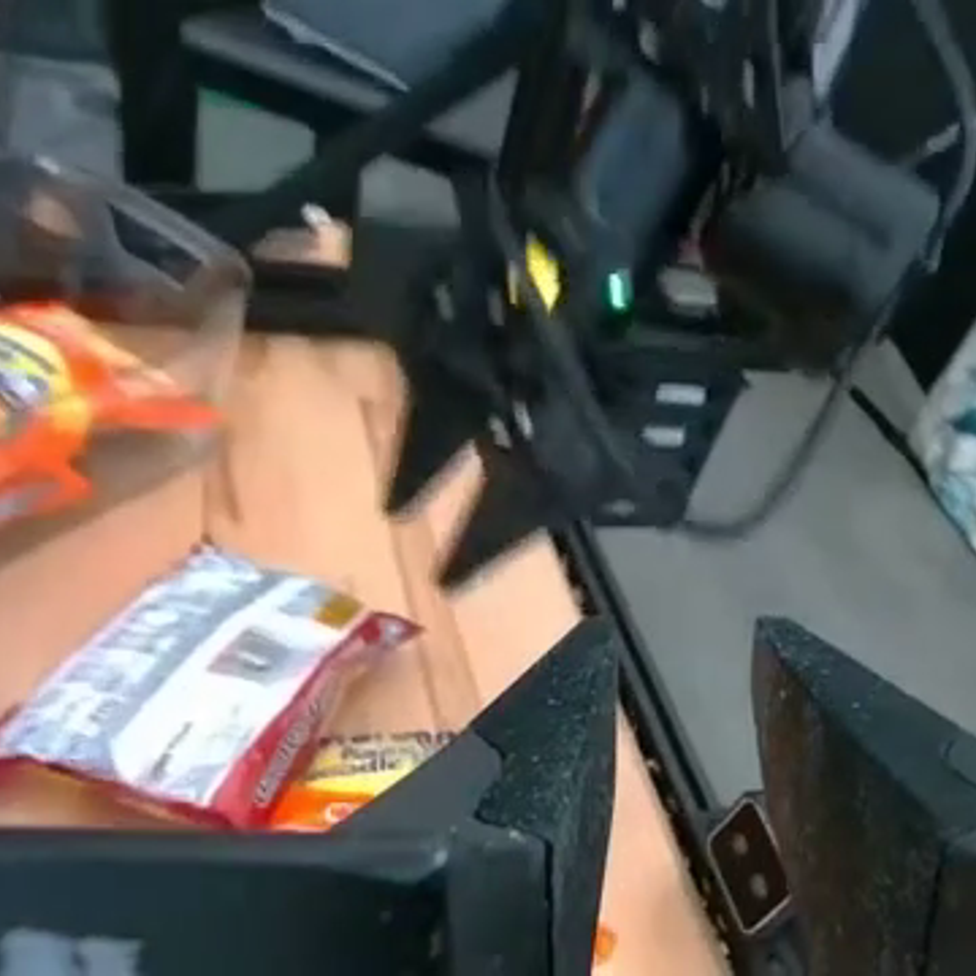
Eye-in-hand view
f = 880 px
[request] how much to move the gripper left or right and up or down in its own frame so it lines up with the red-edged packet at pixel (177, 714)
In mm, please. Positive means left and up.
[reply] [168, -132]
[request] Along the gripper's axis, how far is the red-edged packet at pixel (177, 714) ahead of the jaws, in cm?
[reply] 18.1
